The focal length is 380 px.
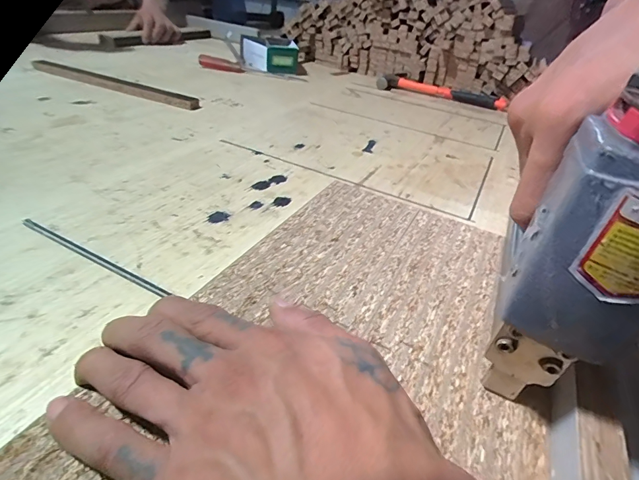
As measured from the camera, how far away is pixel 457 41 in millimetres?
776

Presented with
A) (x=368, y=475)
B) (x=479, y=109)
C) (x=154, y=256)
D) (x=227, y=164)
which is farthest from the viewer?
(x=479, y=109)

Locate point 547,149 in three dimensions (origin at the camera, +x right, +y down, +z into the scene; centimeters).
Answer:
(9.6, -3.8, 15.9)

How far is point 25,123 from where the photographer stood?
43.7cm

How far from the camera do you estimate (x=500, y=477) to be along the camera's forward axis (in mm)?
159

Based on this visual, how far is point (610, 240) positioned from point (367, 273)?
0.156 metres

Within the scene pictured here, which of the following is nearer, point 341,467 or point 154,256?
point 341,467

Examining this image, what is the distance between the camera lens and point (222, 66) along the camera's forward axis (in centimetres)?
75.4

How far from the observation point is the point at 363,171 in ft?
1.450

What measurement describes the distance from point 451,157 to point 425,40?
0.439 metres

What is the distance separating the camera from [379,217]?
321 millimetres

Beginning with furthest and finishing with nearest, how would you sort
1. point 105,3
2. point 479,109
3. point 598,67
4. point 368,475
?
point 105,3 → point 479,109 → point 598,67 → point 368,475

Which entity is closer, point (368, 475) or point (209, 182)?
point (368, 475)

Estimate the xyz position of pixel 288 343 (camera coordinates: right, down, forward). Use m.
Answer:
(-0.013, 0.044, 0.160)

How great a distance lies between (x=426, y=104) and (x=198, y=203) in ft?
1.863

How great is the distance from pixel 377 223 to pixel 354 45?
2.353 ft

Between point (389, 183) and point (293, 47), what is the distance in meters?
0.545

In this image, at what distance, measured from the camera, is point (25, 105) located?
18.76 inches

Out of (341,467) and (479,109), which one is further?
(479,109)

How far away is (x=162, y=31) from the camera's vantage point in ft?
2.788

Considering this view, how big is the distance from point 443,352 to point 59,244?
0.901ft

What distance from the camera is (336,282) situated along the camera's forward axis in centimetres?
24.8

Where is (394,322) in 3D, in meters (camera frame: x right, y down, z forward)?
(0.044, 0.049, 0.224)
